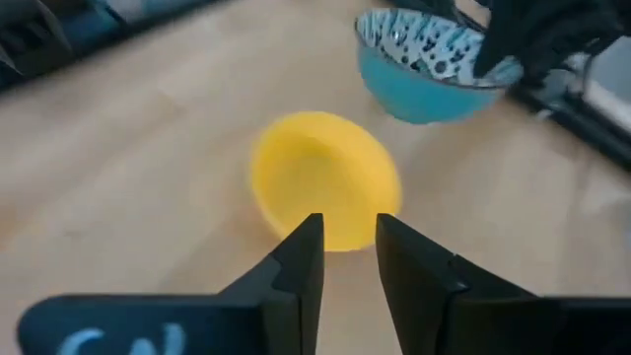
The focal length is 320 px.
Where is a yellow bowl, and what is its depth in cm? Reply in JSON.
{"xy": [322, 172], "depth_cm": 31.9}
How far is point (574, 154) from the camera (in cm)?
58.2
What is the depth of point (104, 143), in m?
0.285
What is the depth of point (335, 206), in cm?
30.5
